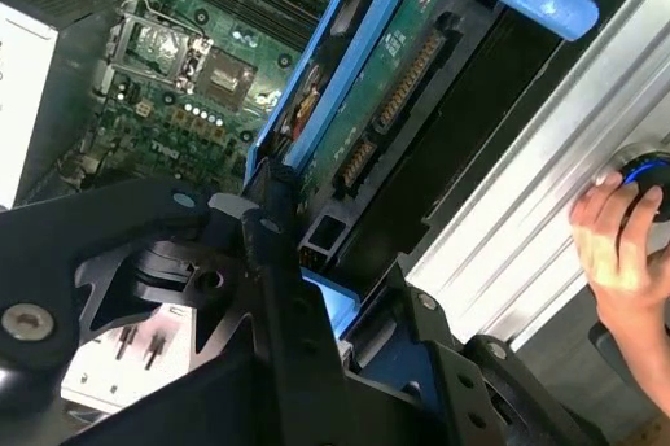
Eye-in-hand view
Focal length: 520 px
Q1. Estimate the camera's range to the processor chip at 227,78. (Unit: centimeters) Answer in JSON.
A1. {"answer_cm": 43.3}

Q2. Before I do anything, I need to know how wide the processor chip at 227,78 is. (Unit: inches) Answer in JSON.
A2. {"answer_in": 1.6}

